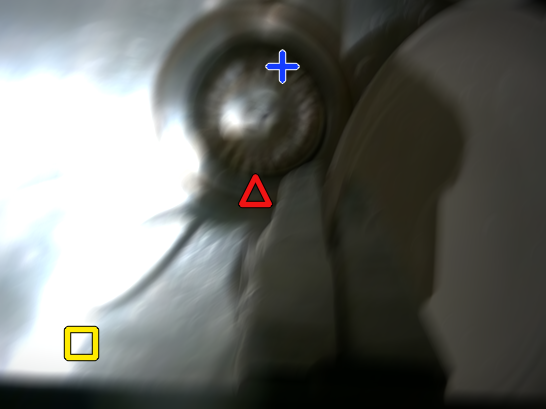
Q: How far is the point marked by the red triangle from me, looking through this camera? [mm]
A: The point marked by the red triangle sits about 239 mm away.
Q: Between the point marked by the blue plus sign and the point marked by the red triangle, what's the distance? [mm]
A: Straight line: 79 mm.
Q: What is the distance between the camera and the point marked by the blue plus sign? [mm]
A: Maybe 224 mm.
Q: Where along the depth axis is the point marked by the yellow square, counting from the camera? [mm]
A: It's roughly 239 mm from the lens.
